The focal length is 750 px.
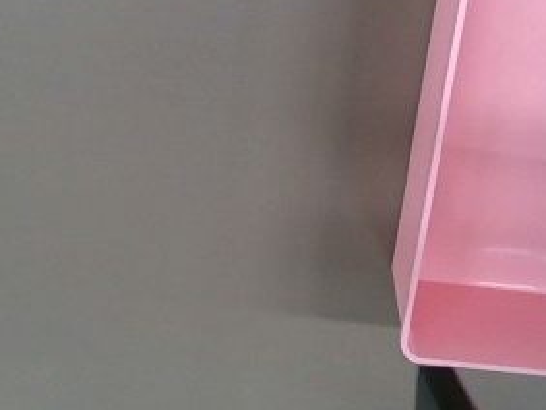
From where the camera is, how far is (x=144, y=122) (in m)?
0.54

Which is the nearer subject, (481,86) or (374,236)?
(481,86)

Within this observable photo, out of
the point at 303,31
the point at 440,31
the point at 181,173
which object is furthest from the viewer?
the point at 181,173

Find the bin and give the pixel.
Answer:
(440, 163)

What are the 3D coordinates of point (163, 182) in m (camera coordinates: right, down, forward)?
(-0.081, -0.018, 0.554)

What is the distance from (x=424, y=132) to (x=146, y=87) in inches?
7.74

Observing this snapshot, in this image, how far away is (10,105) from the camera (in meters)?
0.53

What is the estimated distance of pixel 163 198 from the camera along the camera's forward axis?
559 mm

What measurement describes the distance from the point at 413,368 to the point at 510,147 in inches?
7.53

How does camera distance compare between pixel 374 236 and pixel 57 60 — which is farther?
pixel 374 236

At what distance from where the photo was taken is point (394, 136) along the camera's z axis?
1.779ft

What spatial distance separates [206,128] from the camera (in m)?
0.54

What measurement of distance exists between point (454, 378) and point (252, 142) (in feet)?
1.33

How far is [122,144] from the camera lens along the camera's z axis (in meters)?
0.54

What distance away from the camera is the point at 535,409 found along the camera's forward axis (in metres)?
0.62

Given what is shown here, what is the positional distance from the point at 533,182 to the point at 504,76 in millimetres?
84

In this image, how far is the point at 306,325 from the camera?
0.60 metres

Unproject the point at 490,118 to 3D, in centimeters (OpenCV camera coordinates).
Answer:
(15.6, -6.3, 53.7)
